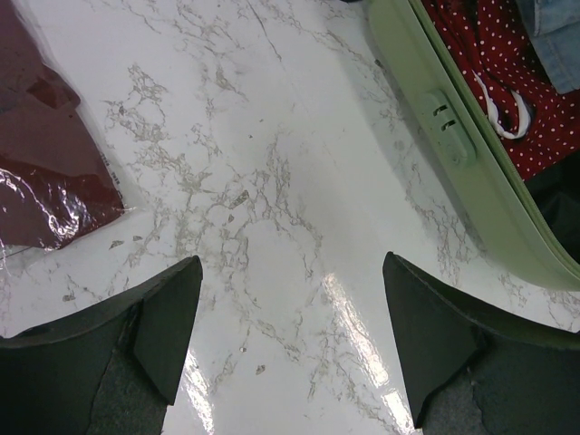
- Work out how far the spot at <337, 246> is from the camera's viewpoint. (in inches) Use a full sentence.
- The spot at <337, 246> appears at a camera distance of 14.8 in.
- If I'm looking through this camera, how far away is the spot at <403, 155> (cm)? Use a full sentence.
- The estimated depth of the spot at <403, 155> from the camera is 40.9 cm.
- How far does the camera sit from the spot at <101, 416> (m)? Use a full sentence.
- From the lens, the spot at <101, 416> is about 0.074 m away.
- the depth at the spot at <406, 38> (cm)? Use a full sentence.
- The camera sees the spot at <406, 38> at a depth of 33.9 cm.
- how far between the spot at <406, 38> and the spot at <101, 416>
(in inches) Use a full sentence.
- The distance of the spot at <406, 38> from the spot at <101, 416> is about 14.6 in.
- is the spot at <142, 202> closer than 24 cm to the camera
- No
